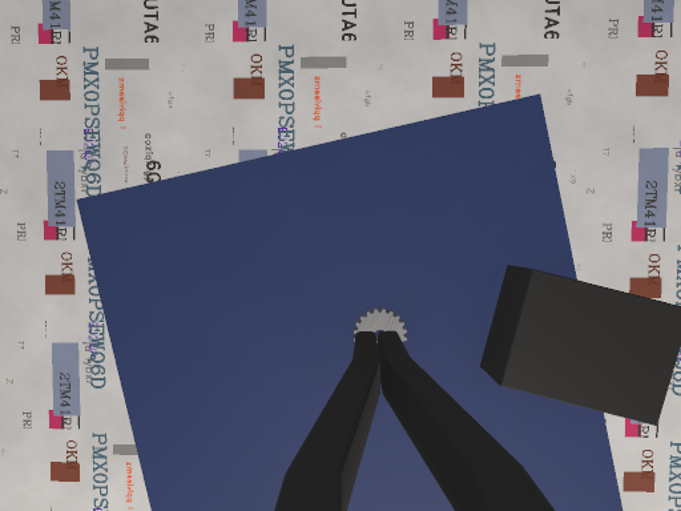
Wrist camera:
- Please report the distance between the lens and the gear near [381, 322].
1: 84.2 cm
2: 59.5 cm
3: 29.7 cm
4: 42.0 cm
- 3: 29.7 cm
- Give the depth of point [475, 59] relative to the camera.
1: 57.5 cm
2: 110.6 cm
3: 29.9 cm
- 3: 29.9 cm
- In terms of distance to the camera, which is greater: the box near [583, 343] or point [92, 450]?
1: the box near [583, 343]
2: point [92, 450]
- 2: point [92, 450]
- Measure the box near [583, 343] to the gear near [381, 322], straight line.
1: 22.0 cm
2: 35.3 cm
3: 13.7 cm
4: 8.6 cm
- 3: 13.7 cm
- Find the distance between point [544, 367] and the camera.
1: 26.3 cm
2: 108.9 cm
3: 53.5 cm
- 1: 26.3 cm
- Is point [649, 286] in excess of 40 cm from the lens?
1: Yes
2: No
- 2: No
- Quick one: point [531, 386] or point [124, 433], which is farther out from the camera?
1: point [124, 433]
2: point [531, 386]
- 1: point [124, 433]
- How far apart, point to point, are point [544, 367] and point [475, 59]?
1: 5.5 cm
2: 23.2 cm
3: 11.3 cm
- 2: 23.2 cm
